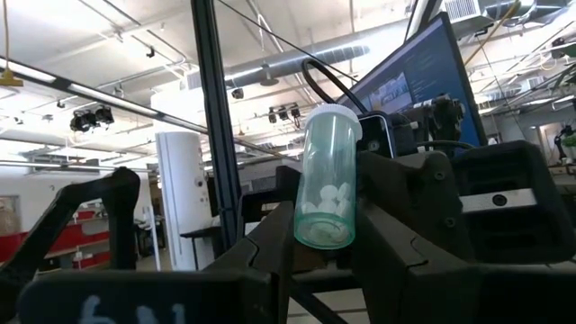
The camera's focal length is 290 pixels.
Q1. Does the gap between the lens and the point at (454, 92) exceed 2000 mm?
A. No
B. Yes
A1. A.

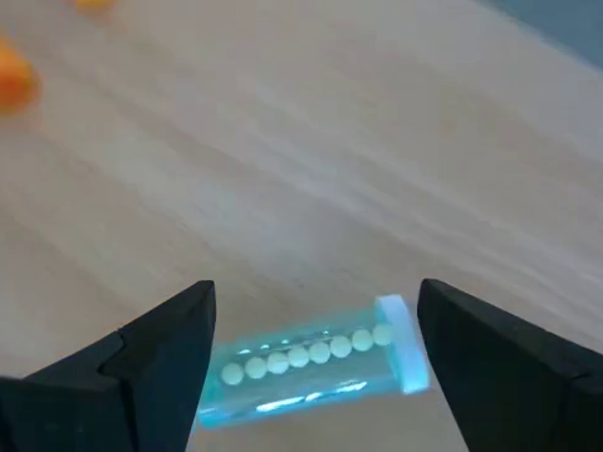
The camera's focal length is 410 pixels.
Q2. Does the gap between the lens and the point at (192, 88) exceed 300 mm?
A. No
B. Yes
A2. A.

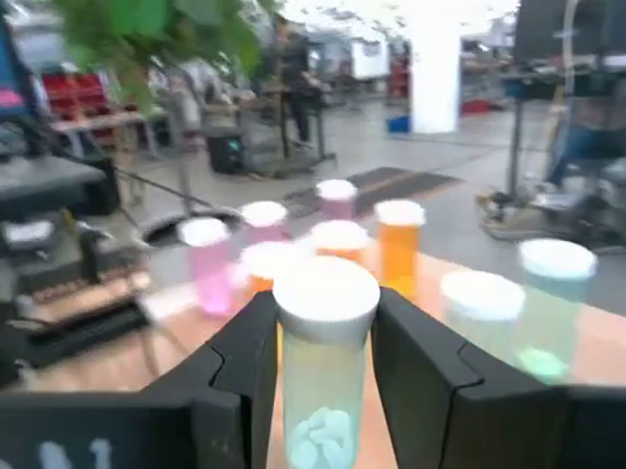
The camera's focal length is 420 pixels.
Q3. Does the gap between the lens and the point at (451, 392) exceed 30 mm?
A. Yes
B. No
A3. A.

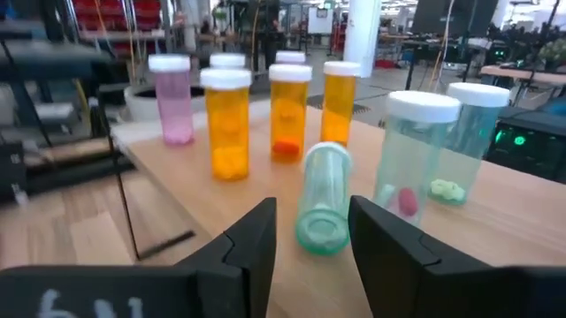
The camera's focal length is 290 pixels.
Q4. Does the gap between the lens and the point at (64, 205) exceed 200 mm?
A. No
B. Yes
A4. B.

